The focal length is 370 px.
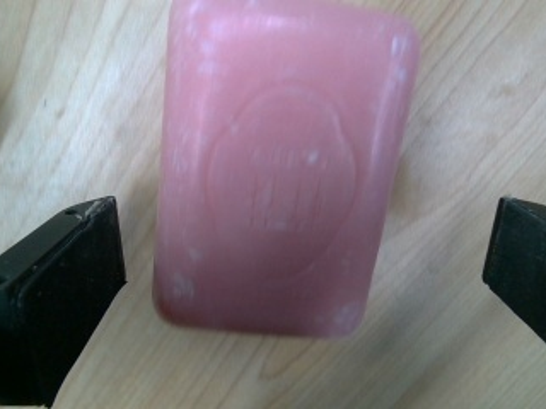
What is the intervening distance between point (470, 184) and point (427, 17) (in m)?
0.050

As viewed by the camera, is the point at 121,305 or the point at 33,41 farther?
the point at 121,305

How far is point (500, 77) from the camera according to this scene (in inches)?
4.16

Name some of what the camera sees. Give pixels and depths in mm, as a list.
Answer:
- pink soap bar [284,161]: 79 mm

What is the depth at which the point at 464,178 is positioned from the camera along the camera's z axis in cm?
11.4

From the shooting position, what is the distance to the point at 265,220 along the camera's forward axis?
0.082 metres

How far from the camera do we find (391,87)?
0.252 feet

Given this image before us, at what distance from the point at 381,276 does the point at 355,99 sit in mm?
65

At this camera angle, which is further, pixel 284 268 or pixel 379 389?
pixel 379 389

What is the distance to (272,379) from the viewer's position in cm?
12.8

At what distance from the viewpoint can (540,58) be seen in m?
0.105

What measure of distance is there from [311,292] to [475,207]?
65mm

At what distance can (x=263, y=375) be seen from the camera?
127 millimetres

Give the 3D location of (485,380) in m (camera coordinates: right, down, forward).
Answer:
(0.078, 0.065, 0.137)

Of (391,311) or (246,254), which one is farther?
(391,311)

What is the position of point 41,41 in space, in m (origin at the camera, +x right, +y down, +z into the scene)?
(-0.059, -0.042, 0.093)

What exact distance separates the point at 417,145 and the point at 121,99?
3.32 inches

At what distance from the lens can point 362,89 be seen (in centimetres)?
7.6
